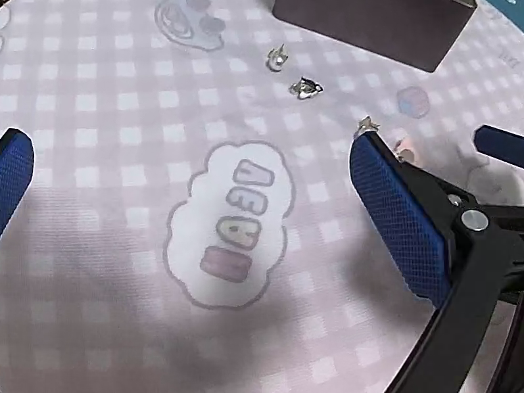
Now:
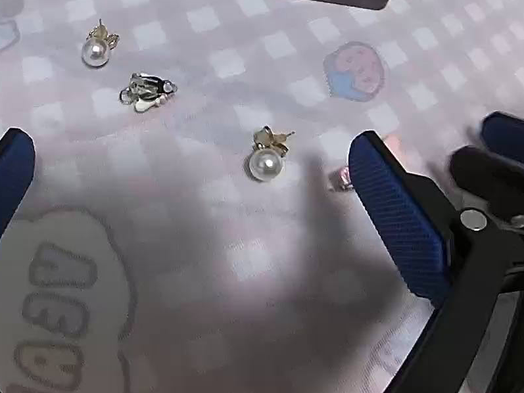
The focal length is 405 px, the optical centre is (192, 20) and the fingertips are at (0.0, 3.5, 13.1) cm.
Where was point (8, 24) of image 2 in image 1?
[215, 35]
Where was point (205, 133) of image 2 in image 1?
[334, 116]
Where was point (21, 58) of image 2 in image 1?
[226, 57]
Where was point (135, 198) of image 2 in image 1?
[297, 142]
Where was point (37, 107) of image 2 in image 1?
[239, 86]
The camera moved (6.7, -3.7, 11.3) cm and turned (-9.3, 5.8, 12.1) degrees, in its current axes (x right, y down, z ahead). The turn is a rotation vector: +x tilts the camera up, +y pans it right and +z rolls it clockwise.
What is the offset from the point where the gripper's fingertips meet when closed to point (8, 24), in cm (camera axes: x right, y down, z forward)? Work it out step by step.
In image 1: (215, 35)
Lens distortion: too large to triangulate
Depth ~ 16.8 cm
Right of the camera ~ -8.3 cm
Down from the camera ~ 0.2 cm
Offset = (right, down, depth) - fingertips = (-8.3, 0.2, 16.8) - (0.0, 3.5, 13.1) = (-8.3, -3.3, 3.7) cm
Between the fingers? no
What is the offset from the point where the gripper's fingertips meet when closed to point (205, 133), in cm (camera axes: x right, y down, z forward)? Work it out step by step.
In image 1: (334, 116)
Lens distortion: large, but it has little effect on this depth
With the camera's turn undone = (334, 116) rotated by (9.3, -5.8, -12.1) degrees = (297, 21)
Shift in y = 21 - 133 = -112 px
Pixels from centre = 21 - 20 = 1 px
Depth = (focal length * move down - pixels from centre * move ahead) / shift = (405 * (-3.7) - 1 * 11.3) / (-112) = (-1498.5 - 11.3) / (-112) = -1509.8 / (-112) = 13.5 cm
Right of the camera = (x - centre x) * depth / focal length = (205 - 192) * 13.5 / 405 = 0.4 cm
Down from the camera = (y - centre y) * depth / focal length = (133 - 20) * 13.5 / 405 = 3.8 cm
Offset = (right, down, depth) - fingertips = (0.4, 3.8, 13.5) - (0.0, 3.5, 13.1) = (0.4, 0.3, 0.4) cm
Between the fingers? yes
